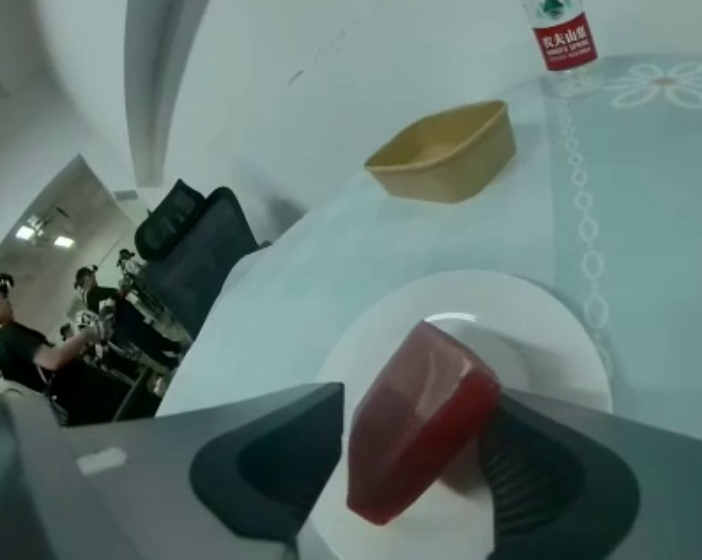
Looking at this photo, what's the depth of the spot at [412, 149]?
approx. 32.4 cm
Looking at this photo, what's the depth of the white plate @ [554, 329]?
approx. 9.5 cm
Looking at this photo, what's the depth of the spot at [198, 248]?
approx. 103.0 cm
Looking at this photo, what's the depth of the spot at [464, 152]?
approx. 18.0 cm
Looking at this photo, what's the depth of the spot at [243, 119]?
approx. 86.4 cm
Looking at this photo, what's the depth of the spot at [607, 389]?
approx. 6.7 cm
